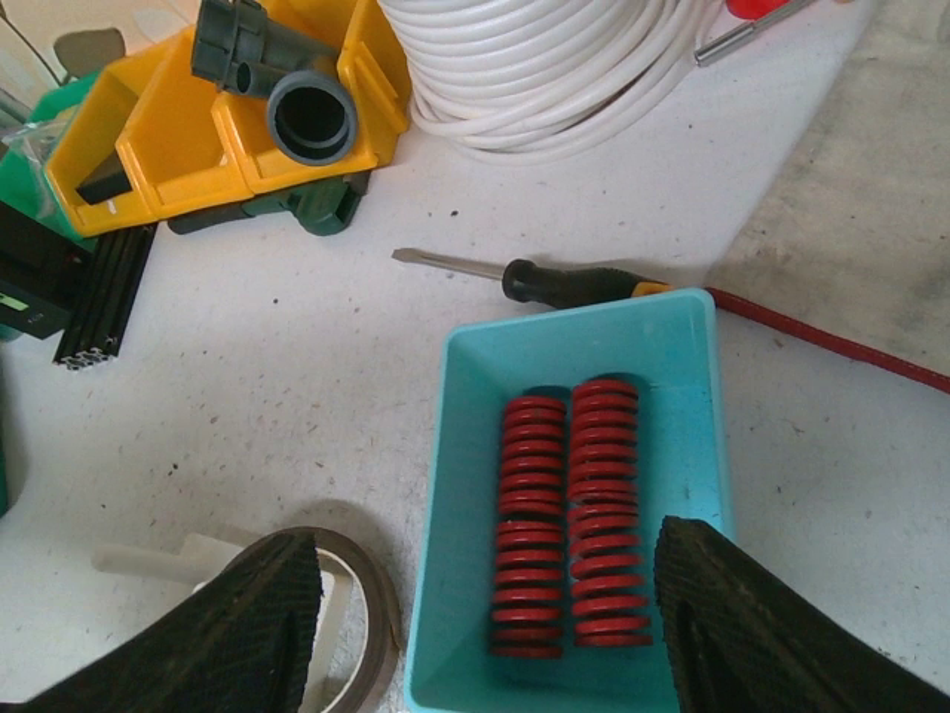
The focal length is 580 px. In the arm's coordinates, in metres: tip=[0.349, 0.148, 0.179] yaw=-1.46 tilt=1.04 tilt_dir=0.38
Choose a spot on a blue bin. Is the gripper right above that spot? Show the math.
Blue bin: pixel (429, 596)
Spot straight below the gripper: (643, 624)
Gap right in the image ≈ -0.067 m
Gap up in the image ≈ 0.007 m
Image right, in the arm's axes = (cos(yaw), sin(yaw)) = (cos(-1.46), sin(-1.46)) = (0.111, -0.994)
Image up, in the arm's axes = (-sin(yaw), cos(yaw)) = (0.994, 0.111)
Move = gap right * image right + gap up * image up = -0.067 * (0.111, -0.994) + 0.007 * (0.994, 0.111) = (0.000, 0.067) m
Goal = tip + move = (0.349, 0.148) + (0.000, 0.067) = (0.349, 0.215) m
Distance to move = sqrt(0.000^2 + 0.067^2) = 0.067 m
Lined up (within 0.02 m)? 0.067 >= 0.02, so no
